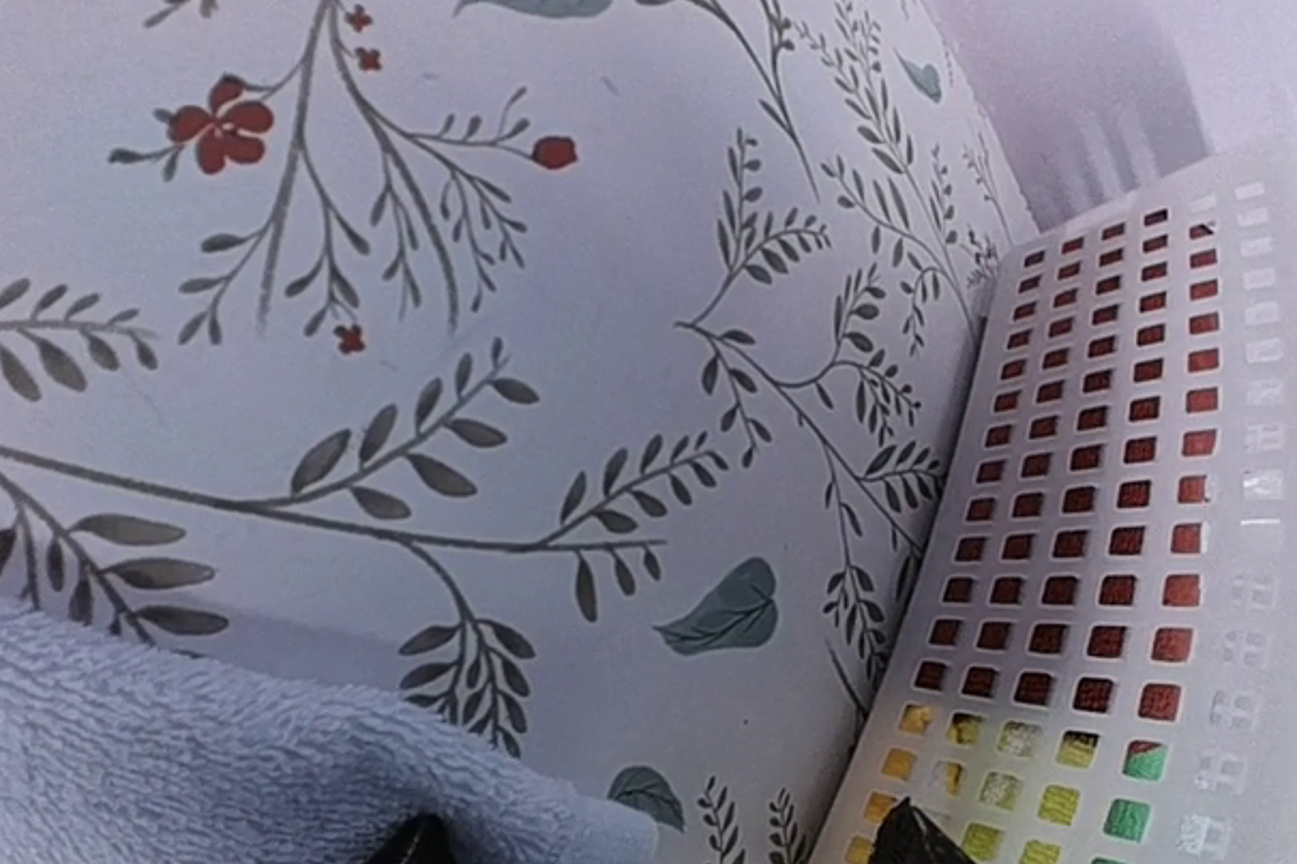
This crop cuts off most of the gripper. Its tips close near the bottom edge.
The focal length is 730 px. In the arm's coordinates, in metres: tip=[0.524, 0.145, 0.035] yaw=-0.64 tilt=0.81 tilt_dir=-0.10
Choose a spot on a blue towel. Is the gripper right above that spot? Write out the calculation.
Blue towel: pixel (166, 805)
Going straight down, the gripper lands at: (624, 829)
Offset right in the picture ≈ -0.061 m
Offset up in the picture ≈ 0.015 m
Picture right, in the arm's axes = (cos(yaw), sin(yaw)) = (cos(-0.64), sin(-0.64)) = (0.802, -0.597)
Picture up, in the arm's axes = (-sin(yaw), cos(yaw)) = (0.597, 0.802)
Move = offset right × picture right + offset up × picture up = -0.061 × (0.802, -0.597) + 0.015 × (0.597, 0.802) = (-0.040, 0.048) m
New position = tip + move = (0.524, 0.145) + (-0.040, 0.048) = (0.484, 0.193) m
Distance to move = √((-0.040)² + 0.048²) = 0.062 m
Lined up (within 0.02 m)? 0.062 ≥ 0.02, so no
